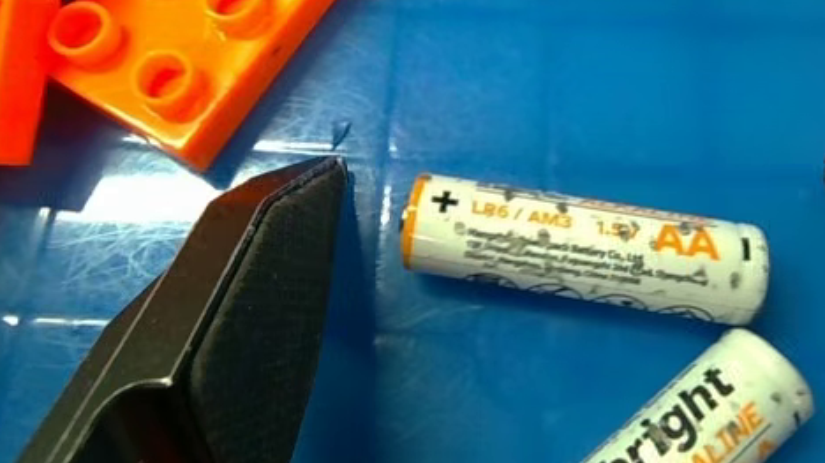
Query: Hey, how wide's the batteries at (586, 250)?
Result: 1.3 centimetres
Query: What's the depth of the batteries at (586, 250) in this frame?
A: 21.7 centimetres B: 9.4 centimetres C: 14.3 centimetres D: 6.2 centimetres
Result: B
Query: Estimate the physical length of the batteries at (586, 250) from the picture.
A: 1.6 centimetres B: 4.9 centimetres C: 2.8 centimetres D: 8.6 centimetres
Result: B
